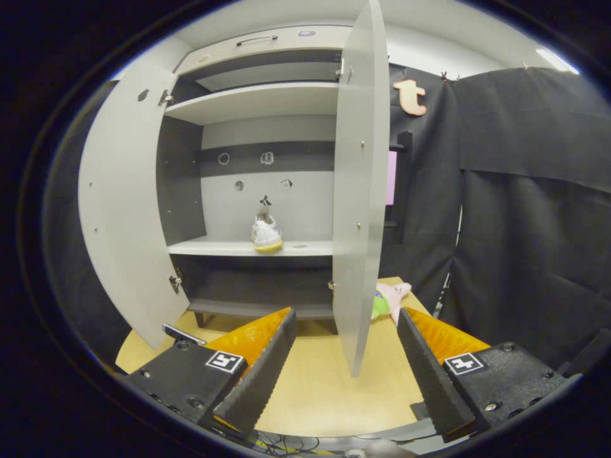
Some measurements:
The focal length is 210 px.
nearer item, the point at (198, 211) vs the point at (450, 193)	the point at (198, 211)
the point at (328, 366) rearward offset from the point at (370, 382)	3 inches
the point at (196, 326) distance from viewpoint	22 inches
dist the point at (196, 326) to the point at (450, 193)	54 inches
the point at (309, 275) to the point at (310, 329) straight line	9 inches
